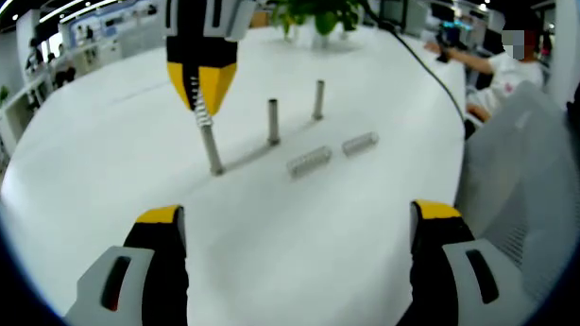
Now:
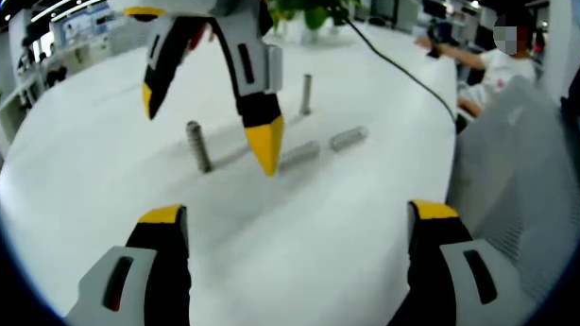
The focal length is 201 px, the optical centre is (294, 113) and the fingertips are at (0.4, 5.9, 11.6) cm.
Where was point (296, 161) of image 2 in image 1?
[308, 166]
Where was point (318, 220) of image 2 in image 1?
[328, 224]
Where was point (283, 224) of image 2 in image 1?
[293, 228]
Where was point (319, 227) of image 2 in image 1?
[328, 231]
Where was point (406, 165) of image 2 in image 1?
[415, 171]
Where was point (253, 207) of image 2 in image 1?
[262, 211]
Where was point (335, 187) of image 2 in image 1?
[346, 192]
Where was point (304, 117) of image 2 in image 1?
[317, 122]
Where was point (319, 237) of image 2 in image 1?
[328, 241]
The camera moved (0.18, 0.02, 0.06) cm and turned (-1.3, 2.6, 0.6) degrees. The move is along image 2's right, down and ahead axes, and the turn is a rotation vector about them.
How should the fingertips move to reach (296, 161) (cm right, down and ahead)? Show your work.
In image 1: (308, 166)
Lens distortion: small
Without the rotation = (308, 166) rotated by (1.3, -2.6, -0.6) degrees = (299, 161)
Disparity in x = 299 - 296 = 3 px, too small to triangulate
Depth by eye ≈ 20.7 cm
Right of the camera ≈ 0.2 cm
Down from the camera ≈ 5.1 cm
From the fingertips = (right, down, depth) - fingertips = (0.2, 5.1, 20.7) - (0.4, 5.9, 11.6) = (-0.2, -0.8, 9.1) cm
Between the fingers? no
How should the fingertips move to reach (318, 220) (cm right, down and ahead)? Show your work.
In image 1: (328, 224)
Lens distortion: too large to triangulate
Depth by eye ≈ 15.3 cm
Right of the camera ≈ 2.1 cm
Down from the camera ≈ 9.1 cm
From the fingertips = (right, down, depth) - fingertips = (2.1, 9.1, 15.3) - (0.4, 5.9, 11.6) = (1.7, 3.2, 3.7) cm
Between the fingers? no
